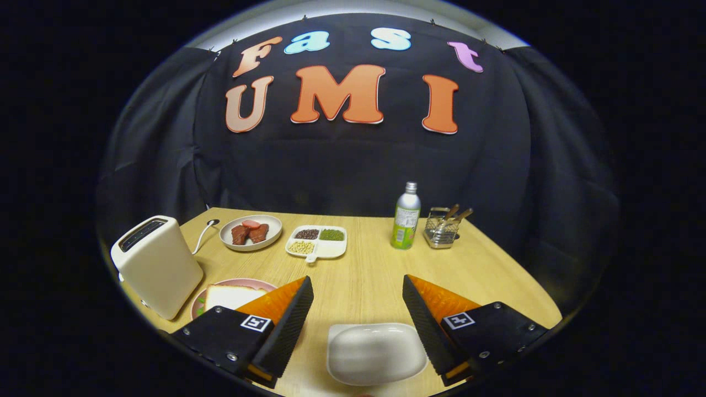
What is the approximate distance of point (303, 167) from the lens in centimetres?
72.7

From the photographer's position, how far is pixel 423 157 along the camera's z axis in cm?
67.2

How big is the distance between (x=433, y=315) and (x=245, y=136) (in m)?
0.96

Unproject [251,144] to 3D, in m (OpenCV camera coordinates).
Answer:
(-0.498, -0.333, 0.699)

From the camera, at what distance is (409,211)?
1.419 feet

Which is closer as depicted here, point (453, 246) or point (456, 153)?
point (453, 246)

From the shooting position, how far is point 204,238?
43.4 cm

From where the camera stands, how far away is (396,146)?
665mm

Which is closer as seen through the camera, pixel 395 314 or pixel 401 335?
pixel 401 335

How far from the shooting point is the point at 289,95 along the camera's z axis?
23.46 inches

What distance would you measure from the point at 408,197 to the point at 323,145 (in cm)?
44.5

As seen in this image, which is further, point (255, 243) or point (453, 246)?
point (453, 246)

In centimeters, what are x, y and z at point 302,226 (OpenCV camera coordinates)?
(-17.8, 7.6, 56.3)

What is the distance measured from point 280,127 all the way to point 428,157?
642mm

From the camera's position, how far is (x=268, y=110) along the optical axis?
62.7 centimetres

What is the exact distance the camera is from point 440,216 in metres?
0.47

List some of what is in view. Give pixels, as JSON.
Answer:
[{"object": "bread", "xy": [229, 296]}, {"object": "bare white tray", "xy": [375, 353]}, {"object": "toaster", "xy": [157, 264]}]

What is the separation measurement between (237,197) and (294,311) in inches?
37.63
